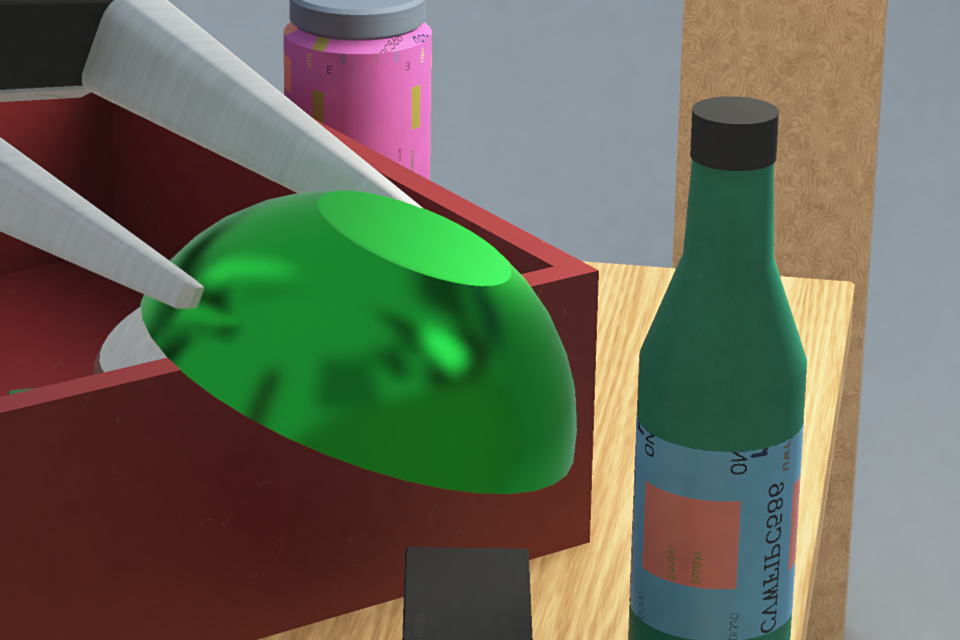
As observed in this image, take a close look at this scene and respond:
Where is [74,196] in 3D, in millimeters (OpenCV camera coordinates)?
(-71, -22, 554)

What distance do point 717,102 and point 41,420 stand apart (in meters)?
0.265

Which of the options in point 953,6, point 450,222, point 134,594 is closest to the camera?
point 450,222

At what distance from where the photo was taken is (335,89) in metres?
1.474

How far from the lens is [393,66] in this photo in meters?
1.474

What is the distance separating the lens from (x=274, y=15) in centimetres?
446.0

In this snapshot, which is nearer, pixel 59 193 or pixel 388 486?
pixel 59 193

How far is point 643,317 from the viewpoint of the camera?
1.529 meters

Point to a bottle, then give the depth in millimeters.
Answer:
(720, 405), 1107 millimeters

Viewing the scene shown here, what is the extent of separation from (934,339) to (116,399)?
2.344m

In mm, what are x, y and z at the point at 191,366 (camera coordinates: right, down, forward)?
(-50, 8, 551)

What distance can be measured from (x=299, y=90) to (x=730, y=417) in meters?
0.438

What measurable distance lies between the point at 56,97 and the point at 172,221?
0.860m

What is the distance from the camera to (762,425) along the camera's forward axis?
1112 mm

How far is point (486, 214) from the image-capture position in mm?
1314

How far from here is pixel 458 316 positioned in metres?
0.554

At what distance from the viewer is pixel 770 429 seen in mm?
1115

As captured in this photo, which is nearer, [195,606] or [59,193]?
[59,193]
